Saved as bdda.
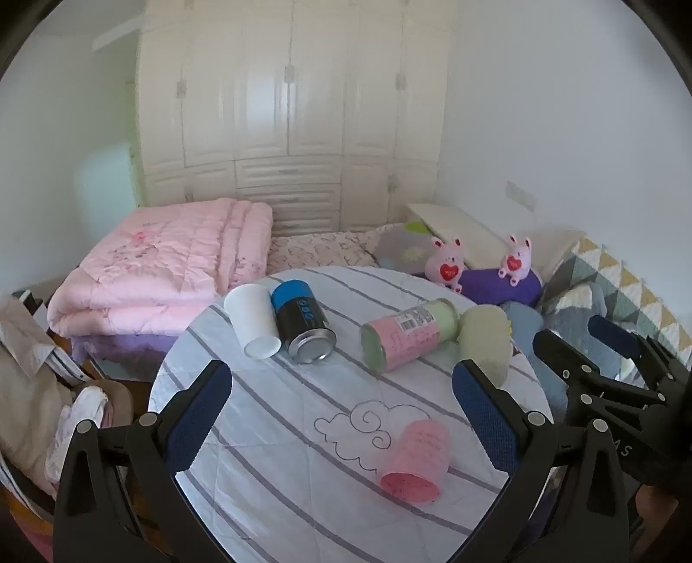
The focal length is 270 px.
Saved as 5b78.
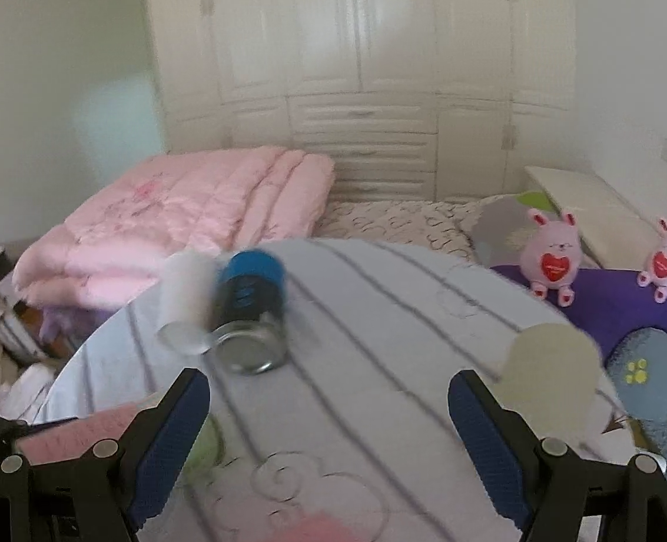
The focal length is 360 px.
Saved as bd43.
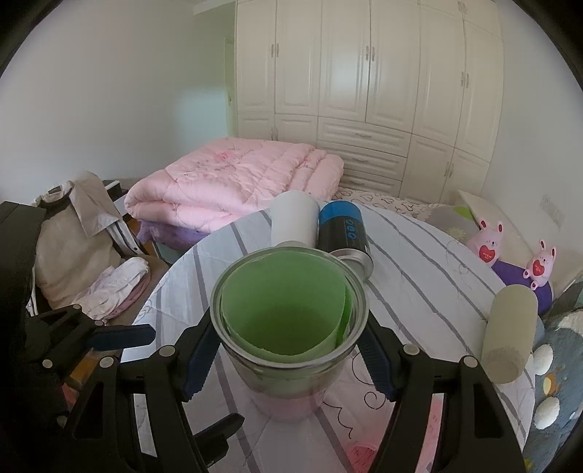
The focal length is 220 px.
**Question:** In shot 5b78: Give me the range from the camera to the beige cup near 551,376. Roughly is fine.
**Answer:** 196 mm

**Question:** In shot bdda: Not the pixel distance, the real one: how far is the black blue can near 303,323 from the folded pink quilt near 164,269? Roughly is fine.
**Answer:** 740 mm

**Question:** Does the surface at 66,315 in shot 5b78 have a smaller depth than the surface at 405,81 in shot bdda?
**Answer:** yes

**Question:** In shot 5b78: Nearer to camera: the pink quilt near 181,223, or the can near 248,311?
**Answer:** the can

